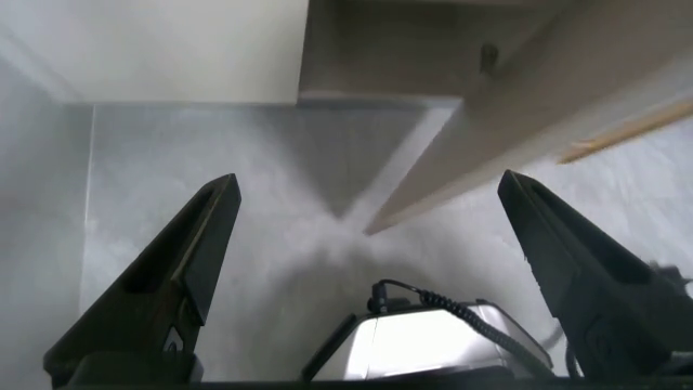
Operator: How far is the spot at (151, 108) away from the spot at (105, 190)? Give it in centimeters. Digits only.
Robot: 19.4
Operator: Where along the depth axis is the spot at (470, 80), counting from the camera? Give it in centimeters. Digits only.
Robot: 75.2
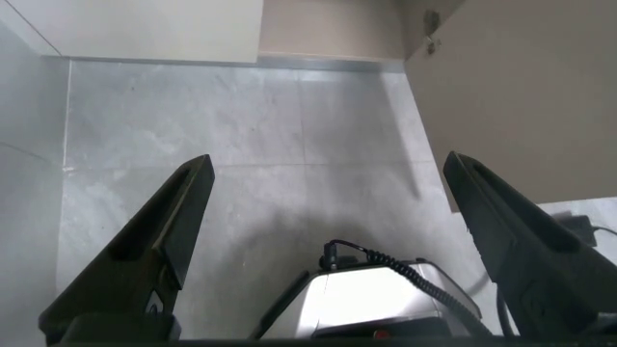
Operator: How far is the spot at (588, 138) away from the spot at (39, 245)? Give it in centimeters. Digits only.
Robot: 94.1
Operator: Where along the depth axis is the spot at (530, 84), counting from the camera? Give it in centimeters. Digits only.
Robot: 49.9
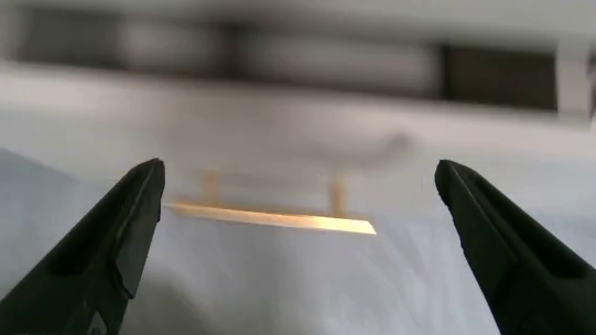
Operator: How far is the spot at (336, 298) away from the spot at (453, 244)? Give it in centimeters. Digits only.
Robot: 23.9
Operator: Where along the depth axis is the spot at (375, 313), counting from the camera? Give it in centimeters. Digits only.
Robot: 63.3
